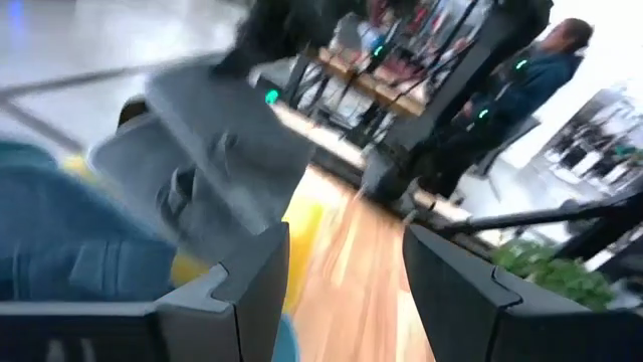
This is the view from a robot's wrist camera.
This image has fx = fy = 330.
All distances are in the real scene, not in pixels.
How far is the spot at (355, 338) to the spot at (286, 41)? 340 millimeters
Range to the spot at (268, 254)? 78 millimeters
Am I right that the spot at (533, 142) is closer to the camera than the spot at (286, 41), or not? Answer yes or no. No
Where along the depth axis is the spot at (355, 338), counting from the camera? 382 millimeters
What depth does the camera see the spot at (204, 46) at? 3265 millimeters
